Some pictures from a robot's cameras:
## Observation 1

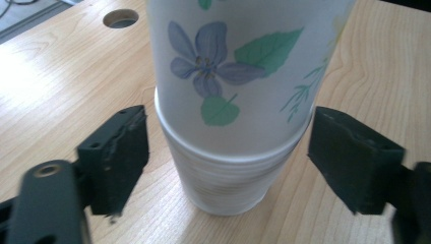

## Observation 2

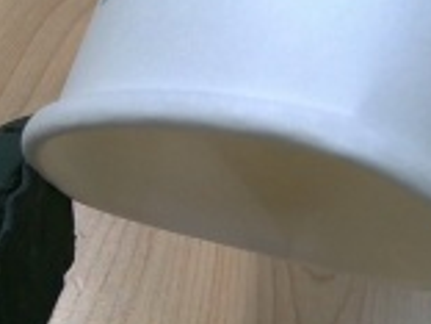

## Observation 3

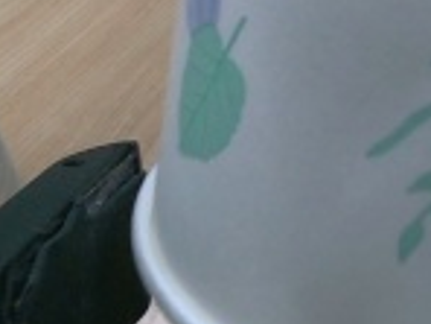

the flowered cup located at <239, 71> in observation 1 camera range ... 2 in
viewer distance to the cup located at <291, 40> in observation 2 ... 2 in
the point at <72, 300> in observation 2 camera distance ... 7 in
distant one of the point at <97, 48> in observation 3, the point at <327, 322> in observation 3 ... the point at <97, 48> in observation 3
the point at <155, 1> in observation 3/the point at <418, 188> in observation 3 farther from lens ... the point at <155, 1> in observation 3
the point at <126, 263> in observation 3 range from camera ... 4 in
